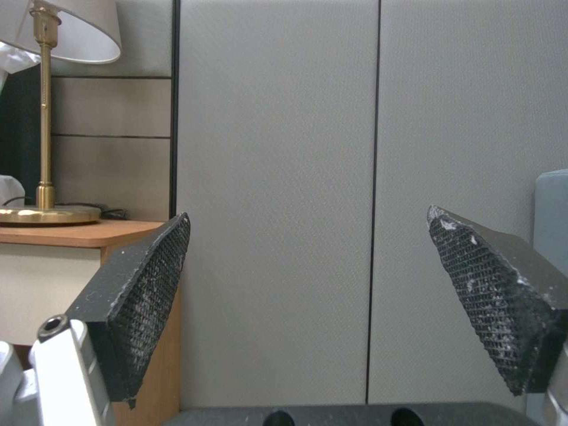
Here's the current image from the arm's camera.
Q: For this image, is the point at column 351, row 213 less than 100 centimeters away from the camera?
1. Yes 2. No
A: 1
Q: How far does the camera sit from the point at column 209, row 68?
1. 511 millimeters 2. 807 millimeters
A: 2
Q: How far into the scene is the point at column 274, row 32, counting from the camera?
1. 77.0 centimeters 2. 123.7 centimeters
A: 1
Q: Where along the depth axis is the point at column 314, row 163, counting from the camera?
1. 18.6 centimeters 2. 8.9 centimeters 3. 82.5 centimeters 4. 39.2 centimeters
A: 3
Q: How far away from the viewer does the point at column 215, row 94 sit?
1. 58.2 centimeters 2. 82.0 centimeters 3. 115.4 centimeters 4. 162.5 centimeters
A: 2
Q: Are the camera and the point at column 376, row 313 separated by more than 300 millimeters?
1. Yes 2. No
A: 1
